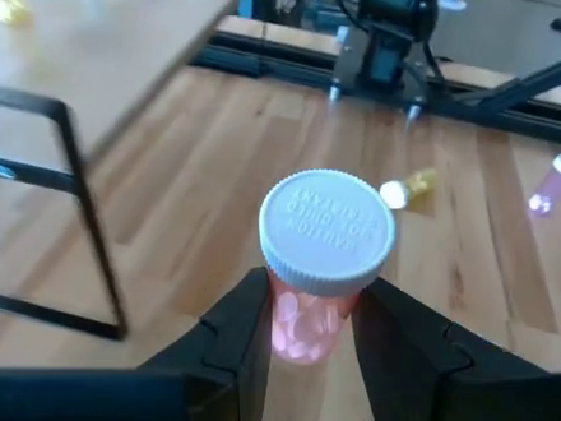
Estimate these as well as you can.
| camera range to the spot at 471,206 | 17 inches. |
| the spot at 439,255 distance from the spot at 24,317 | 13 inches. |
| the spot at 144,65 or the spot at 314,119 in front | The spot at 144,65. |
| the spot at 439,255 range from camera | 15 inches. |
| range to the spot at 316,408 | 11 inches. |
| depth of the spot at 550,360 | 12 inches. |
| distance camera to the spot at 24,317 | 11 inches. |
